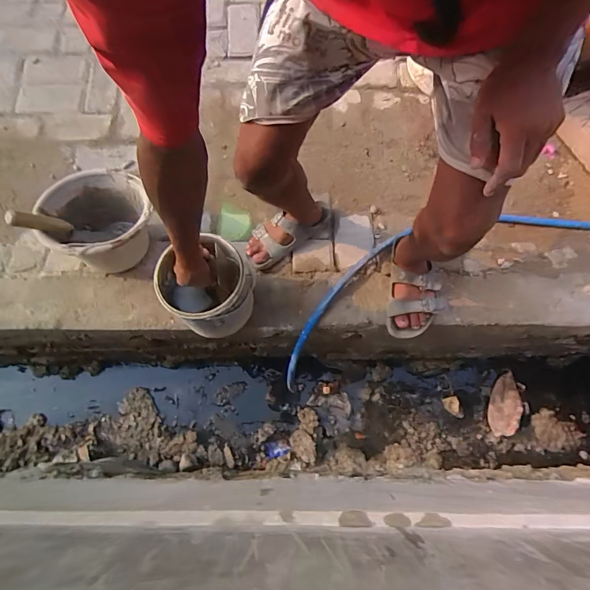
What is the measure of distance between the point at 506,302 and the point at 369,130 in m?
0.608

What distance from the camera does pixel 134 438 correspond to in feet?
3.708

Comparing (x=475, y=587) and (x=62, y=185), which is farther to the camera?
(x=62, y=185)

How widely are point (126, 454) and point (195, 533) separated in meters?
0.757

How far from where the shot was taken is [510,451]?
110.6 centimetres

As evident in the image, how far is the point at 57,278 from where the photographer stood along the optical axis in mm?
920

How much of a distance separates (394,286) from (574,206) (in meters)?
0.588

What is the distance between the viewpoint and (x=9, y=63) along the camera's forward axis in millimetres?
1081

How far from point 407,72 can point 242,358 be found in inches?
39.35

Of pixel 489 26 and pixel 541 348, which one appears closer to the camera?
pixel 489 26

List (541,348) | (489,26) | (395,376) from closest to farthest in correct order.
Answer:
(489,26) → (541,348) → (395,376)

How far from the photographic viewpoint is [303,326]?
89.5 cm

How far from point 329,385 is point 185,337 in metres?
0.487

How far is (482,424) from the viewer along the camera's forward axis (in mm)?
1135

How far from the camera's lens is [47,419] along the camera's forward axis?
3.764ft

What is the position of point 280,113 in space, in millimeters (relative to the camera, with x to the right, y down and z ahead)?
(-20, -250, 522)

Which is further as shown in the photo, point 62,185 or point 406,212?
point 406,212

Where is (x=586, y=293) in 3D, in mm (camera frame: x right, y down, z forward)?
(670, -4, 873)

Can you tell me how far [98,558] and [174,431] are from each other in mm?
767

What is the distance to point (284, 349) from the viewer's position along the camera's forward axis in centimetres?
103.7

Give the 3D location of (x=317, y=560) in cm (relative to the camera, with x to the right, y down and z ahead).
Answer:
(2.3, 27.5, 39.4)

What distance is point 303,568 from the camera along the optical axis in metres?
0.377

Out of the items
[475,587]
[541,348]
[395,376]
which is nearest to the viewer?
[475,587]
